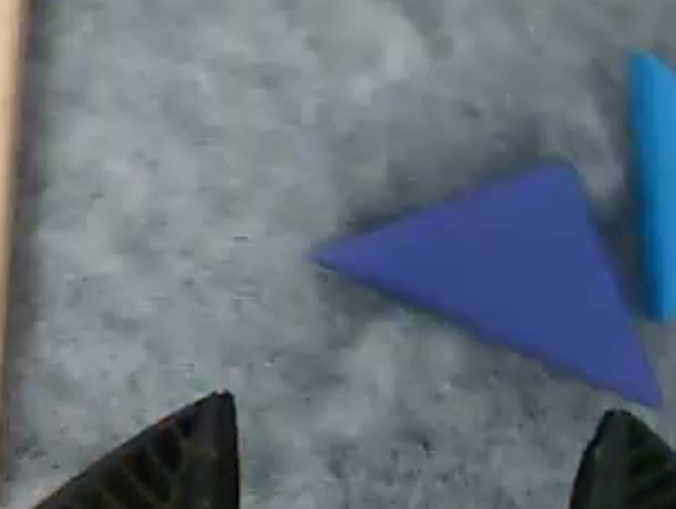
camera depth of pixel column 65, row 170: 18 centimeters
pixel column 527, row 396 distance to camera: 19 centimeters
straight-line distance pixel column 384, row 398 to pixel column 308, row 186: 4 centimeters
pixel column 393, row 320 to pixel column 39, row 447 dist: 7 centimeters
